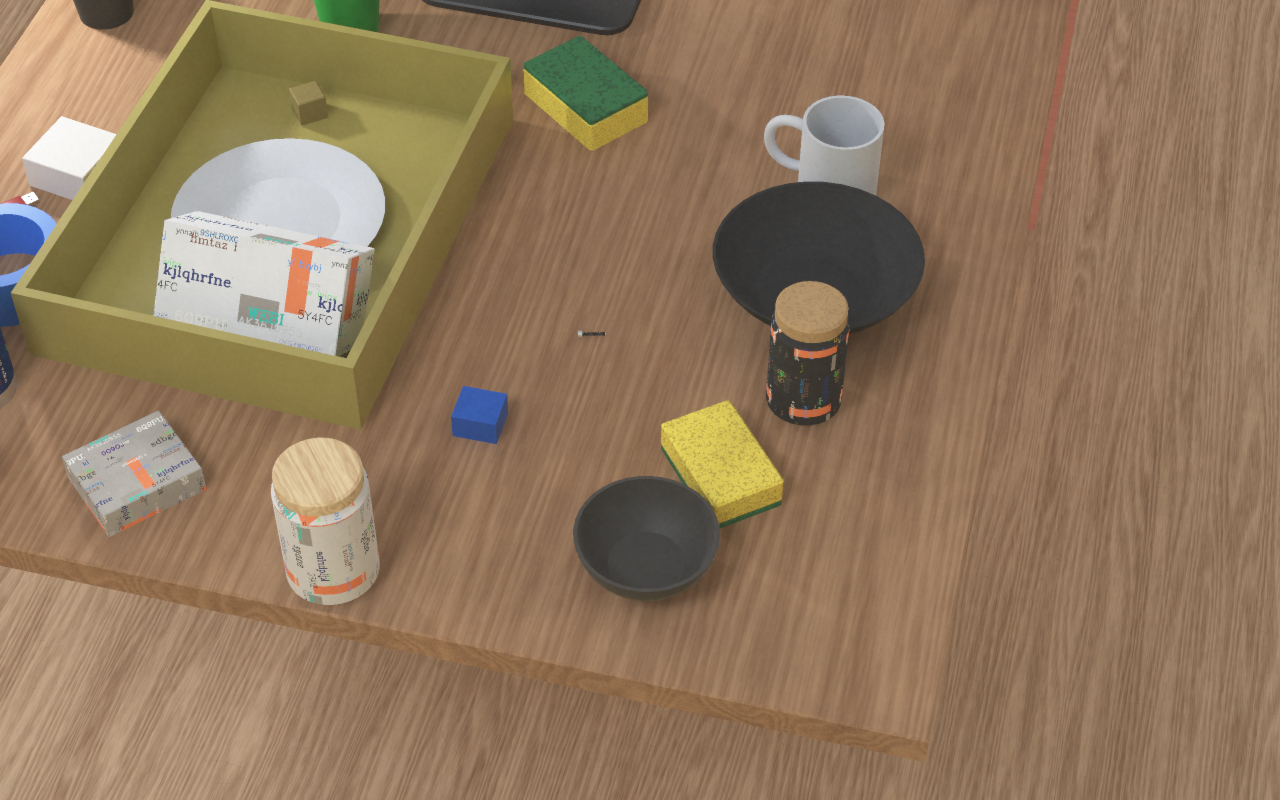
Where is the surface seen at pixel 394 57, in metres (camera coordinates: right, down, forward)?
(-0.227, -0.317, 2.040)

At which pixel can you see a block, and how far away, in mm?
(308,103), 2041 mm

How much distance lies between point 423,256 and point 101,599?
3.342 ft

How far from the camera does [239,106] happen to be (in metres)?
2.075

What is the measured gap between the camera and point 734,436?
1.769m

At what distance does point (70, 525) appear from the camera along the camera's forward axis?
174.5 cm

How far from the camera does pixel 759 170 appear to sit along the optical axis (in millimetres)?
2024

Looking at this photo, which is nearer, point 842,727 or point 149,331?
point 842,727

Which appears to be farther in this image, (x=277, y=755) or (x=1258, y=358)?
(x=1258, y=358)

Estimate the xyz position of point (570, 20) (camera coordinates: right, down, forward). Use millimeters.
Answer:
(-68, -371, 2151)

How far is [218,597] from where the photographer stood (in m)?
1.709

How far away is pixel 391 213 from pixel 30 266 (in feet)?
1.066

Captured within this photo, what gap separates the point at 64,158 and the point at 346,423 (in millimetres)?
399

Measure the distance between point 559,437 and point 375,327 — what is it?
0.175 m

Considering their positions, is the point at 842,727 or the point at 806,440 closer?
the point at 842,727

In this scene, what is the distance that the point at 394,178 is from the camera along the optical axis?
2010 millimetres

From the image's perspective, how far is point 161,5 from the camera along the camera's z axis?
2179mm

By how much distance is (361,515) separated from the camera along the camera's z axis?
5.364 ft
